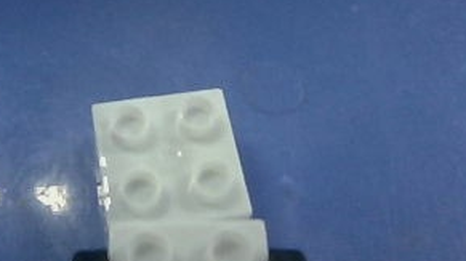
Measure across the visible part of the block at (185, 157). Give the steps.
True size ≈ 3.1 cm
Edge pixels: (101, 166), (237, 152)
Size in pixels = √((237 - 101)² + (166 - 152)²) = 137 px
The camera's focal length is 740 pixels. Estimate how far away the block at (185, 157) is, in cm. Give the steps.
Distance = focal length × true size / size in pixels = 740 × 3.1 / 137 = 16.7 cm
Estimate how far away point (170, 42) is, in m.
0.212
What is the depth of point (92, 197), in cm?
18.5
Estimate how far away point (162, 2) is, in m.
0.220
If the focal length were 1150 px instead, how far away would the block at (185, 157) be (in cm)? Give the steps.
Distance = focal length × true size / size in pixels = 1150 × 3.1 / 137 = 26.0 cm
